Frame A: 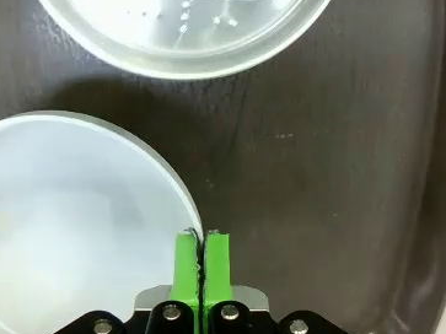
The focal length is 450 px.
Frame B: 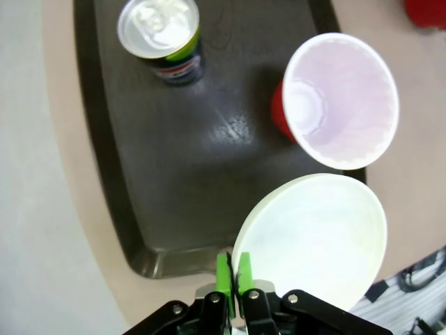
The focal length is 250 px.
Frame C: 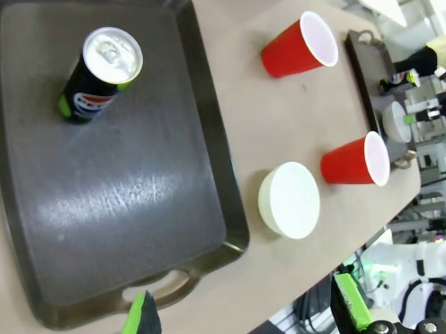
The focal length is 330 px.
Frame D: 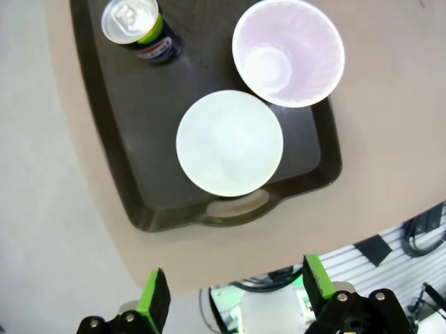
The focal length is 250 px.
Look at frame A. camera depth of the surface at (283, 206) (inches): 8.5
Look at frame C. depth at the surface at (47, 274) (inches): 11.2
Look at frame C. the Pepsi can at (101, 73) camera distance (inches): 9.3
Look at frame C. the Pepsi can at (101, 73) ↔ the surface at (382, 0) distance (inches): 53.9
